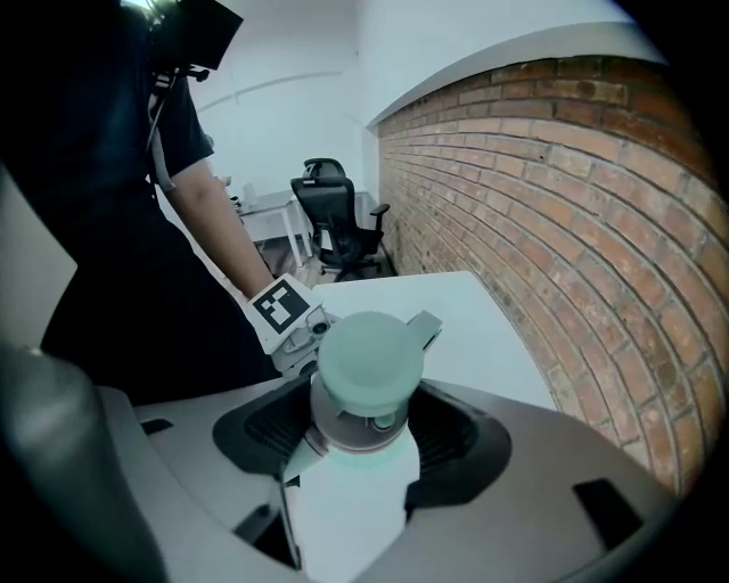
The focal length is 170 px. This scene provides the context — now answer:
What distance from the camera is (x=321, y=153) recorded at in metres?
1.705

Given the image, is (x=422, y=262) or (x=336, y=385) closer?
(x=336, y=385)

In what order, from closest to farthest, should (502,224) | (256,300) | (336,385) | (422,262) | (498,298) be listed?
(336,385) → (256,300) → (502,224) → (498,298) → (422,262)

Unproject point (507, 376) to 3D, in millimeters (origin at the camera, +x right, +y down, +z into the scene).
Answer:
(365, 196, 327)

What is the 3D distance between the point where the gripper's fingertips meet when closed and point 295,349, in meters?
0.128

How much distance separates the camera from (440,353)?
0.394 metres

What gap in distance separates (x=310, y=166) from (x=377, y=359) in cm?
117.7

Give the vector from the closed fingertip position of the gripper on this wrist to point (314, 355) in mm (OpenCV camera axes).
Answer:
(-52, 23, 108)

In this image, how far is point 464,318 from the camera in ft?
1.510

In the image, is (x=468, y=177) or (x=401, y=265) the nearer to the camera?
(x=468, y=177)

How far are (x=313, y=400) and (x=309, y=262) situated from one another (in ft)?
7.167

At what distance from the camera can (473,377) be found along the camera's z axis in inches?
13.47

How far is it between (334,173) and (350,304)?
34.59 inches

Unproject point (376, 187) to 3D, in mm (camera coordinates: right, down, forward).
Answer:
(213, -1419, 1986)

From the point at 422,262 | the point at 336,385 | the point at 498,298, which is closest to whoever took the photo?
the point at 336,385

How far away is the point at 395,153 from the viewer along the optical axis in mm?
1169

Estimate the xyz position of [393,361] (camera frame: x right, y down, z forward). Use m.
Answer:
(0.014, 0.028, 0.071)

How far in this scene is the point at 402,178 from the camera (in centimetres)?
115.2

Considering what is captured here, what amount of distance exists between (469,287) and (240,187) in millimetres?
2777

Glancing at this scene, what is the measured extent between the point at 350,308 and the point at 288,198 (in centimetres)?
177.8

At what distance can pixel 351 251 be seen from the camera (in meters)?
1.269

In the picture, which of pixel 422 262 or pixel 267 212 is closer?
pixel 422 262

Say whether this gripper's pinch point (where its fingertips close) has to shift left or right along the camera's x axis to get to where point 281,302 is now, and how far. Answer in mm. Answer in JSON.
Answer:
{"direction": "left", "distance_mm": 91}

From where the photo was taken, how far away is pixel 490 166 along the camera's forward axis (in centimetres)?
39.4

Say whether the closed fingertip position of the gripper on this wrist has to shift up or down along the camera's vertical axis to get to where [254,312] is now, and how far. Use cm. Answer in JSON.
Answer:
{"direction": "up", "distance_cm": 3.4}

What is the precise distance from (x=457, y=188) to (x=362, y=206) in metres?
1.420

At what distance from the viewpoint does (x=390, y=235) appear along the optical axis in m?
1.765
